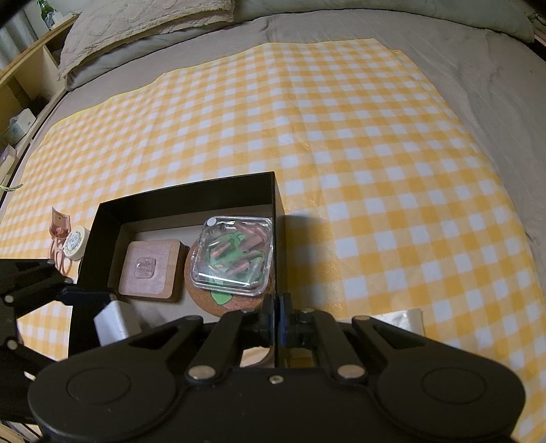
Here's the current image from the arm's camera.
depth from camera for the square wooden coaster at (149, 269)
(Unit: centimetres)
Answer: about 23.9 cm
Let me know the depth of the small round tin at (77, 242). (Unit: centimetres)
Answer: about 28.3 cm
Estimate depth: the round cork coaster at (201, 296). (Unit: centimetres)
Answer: about 22.6 cm
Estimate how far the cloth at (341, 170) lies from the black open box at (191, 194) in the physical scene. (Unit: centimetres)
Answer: about 16.5 cm
